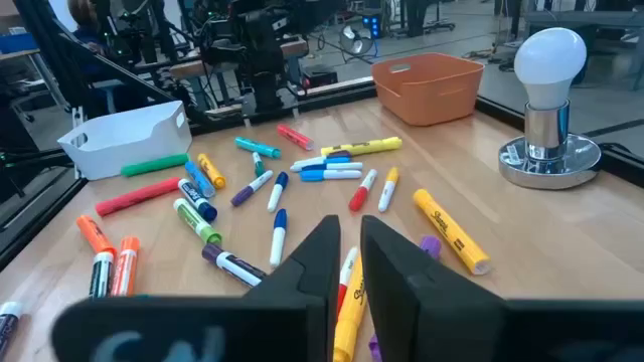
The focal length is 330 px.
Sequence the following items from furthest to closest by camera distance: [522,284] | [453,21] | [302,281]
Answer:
[453,21] → [522,284] → [302,281]

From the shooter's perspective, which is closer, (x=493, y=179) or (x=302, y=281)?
(x=302, y=281)

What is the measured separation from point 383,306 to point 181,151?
0.597m

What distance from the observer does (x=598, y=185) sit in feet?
1.117

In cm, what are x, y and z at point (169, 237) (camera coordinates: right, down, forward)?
(-17.9, 6.8, 39.1)

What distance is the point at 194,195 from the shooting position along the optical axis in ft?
1.445

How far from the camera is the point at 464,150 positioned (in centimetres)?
44.5

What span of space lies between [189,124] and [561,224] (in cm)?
67.0

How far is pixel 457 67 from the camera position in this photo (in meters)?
0.600

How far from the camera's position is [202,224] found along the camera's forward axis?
1.229 feet

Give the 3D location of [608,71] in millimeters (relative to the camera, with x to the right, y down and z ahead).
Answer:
(2363, -890, 2643)

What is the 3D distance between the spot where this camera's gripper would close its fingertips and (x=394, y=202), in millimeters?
278

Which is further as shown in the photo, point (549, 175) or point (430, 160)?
point (430, 160)

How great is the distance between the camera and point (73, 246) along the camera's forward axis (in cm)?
40.8

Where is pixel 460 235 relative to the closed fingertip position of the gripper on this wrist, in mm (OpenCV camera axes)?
(117, 31, 183)

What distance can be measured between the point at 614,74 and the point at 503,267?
3301 mm

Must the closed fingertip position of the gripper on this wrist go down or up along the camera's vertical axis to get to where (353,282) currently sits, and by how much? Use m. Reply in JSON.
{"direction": "down", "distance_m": 0.067}

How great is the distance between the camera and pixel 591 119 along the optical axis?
2.091 metres

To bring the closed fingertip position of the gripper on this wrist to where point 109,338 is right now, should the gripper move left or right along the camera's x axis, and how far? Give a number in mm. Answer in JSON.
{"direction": "left", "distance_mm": 33}

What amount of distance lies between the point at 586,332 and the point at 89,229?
19.51 inches

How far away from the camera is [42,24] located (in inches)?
24.50

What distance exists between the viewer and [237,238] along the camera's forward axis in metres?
0.369

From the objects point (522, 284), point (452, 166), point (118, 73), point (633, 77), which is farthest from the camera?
point (633, 77)

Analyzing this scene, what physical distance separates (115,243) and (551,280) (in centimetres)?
46.0

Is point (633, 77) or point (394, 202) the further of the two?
point (633, 77)

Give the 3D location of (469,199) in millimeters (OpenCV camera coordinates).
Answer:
(165, 20, 357)

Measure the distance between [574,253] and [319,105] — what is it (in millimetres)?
525
